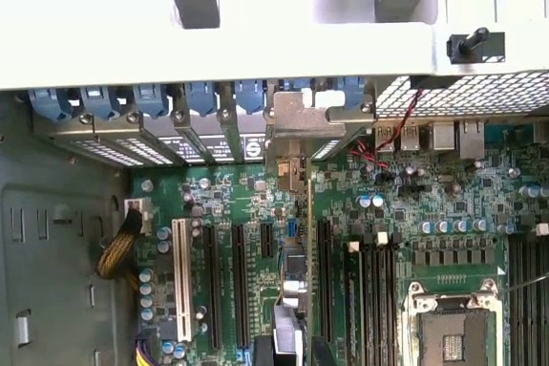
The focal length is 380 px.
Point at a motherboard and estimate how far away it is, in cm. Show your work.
Position in the image: (427, 241)
Opposite edges: (139, 273), (546, 273)
Size in the image = 546 − 139 = 407 px
Real size ≈ 29.8 cm
Distance from the camera = focal length × real size / size in the image = 380 × 29.8 / 407 = 27.8 cm
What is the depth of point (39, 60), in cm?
11.8
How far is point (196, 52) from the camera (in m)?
0.119
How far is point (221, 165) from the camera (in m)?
0.273
